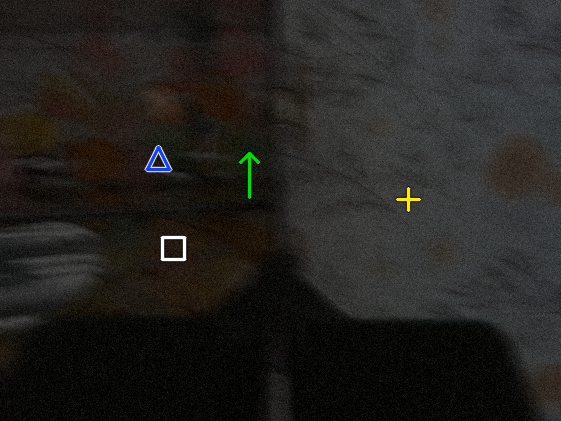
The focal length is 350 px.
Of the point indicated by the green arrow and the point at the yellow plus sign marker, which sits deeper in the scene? The point at the yellow plus sign marker
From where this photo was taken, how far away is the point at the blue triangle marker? Around 6.9 inches
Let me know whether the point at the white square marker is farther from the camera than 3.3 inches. Yes
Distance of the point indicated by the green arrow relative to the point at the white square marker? Around 2.5 inches
